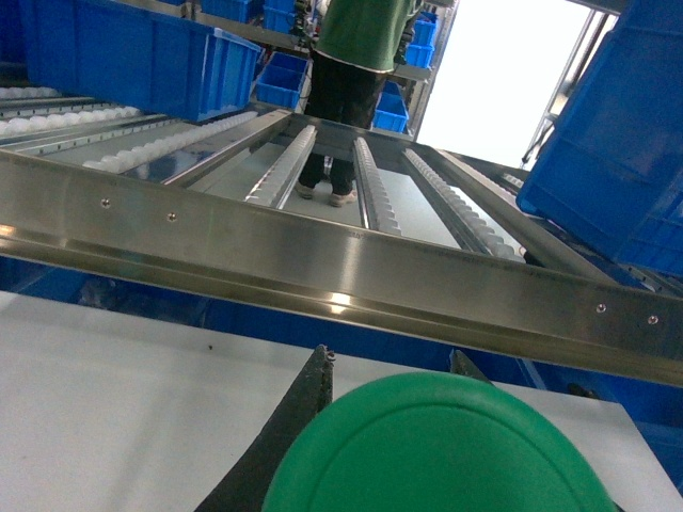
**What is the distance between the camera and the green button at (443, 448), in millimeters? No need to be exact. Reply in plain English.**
The camera is separated from the green button at (443, 448) by 67 millimetres.

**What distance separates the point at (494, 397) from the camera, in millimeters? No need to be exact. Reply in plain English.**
From the lens, the point at (494, 397) is about 78 millimetres away.

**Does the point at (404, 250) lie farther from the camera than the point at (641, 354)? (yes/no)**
No.

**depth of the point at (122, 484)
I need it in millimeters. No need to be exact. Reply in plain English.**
The estimated depth of the point at (122, 484) from the camera is 323 millimetres.

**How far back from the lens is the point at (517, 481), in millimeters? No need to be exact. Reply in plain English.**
In this image, the depth of the point at (517, 481) is roughly 64 millimetres.

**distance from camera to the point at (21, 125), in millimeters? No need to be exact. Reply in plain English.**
Seen from the camera, the point at (21, 125) lies at a depth of 519 millimetres.

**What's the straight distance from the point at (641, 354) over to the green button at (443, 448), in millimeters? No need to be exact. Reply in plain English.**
The green button at (443, 448) lies at a distance from the point at (641, 354) of about 479 millimetres.

